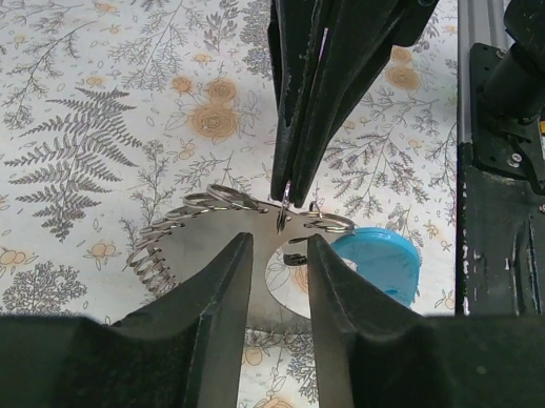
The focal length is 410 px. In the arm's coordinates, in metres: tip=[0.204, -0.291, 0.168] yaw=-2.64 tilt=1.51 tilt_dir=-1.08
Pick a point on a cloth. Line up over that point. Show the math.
Cloth: at (110, 86)
Where the gripper would land: (247, 353)
Offset right in the image ≈ -0.142 m
Offset up in the image ≈ 0.233 m
Image right, in the arm's axes = (cos(yaw), sin(yaw)) = (cos(-2.64), sin(-2.64)) = (-0.877, -0.481)
Image up, in the arm's axes = (-sin(yaw), cos(yaw)) = (0.481, -0.877)
Move = offset right × image right + offset up × image up = -0.142 × (-0.877, -0.481) + 0.233 × (0.481, -0.877) = (0.237, -0.136) m
New position = tip + move = (0.204, -0.291) + (0.237, -0.136) = (0.441, -0.427) m
Length of the move = √(0.237² + (-0.136)²) = 0.273 m
Lined up already (within 0.02 m)? 0.273 ≥ 0.02, so no
